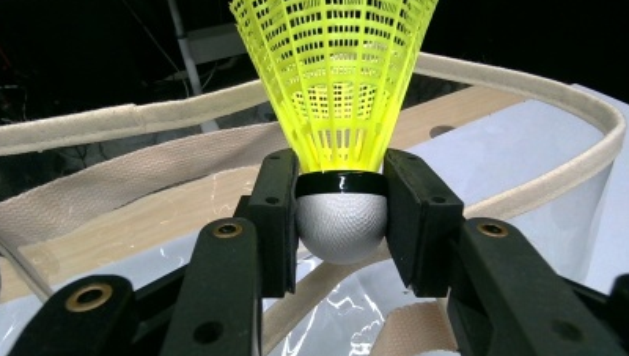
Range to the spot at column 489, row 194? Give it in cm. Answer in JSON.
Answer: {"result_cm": 37.2}
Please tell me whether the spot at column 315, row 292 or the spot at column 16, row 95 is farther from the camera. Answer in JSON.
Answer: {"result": "spot at column 16, row 95"}
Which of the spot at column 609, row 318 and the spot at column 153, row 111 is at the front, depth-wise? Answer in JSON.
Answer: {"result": "spot at column 609, row 318"}
